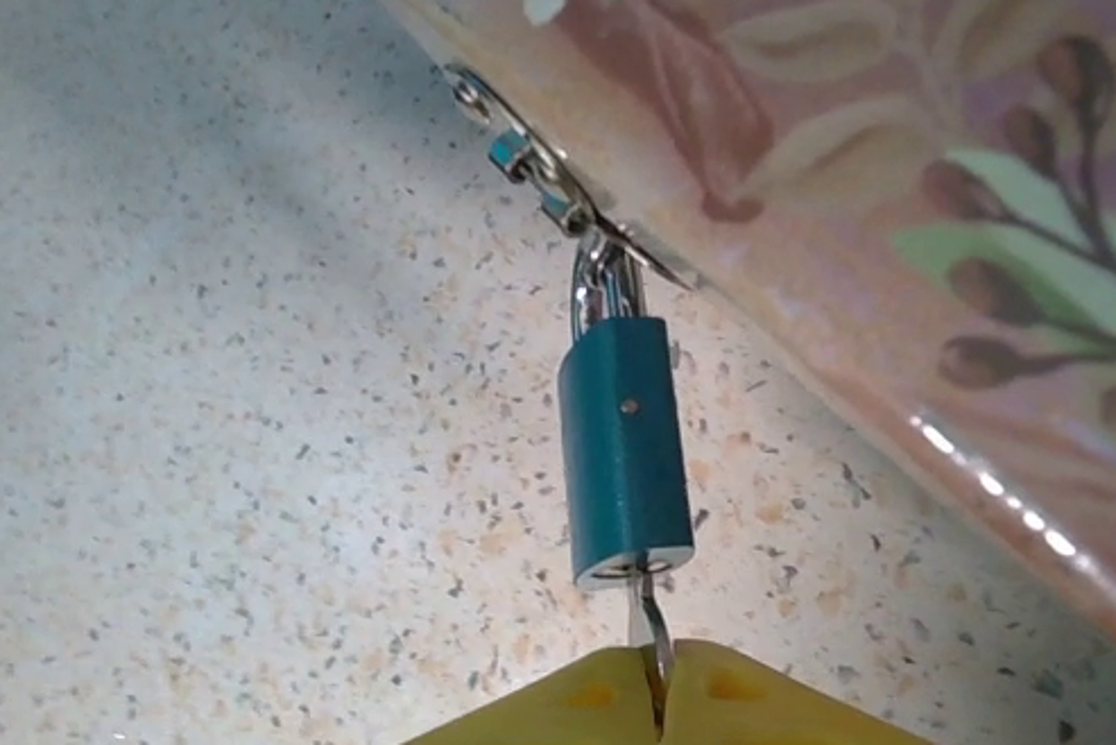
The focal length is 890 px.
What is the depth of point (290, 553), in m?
0.19
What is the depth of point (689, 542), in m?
0.08
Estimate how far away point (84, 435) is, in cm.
25.4
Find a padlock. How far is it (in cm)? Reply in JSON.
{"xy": [625, 474], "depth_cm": 8.4}
